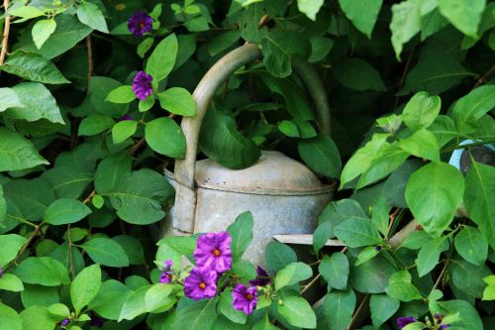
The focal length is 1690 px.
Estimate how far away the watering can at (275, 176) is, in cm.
167.6
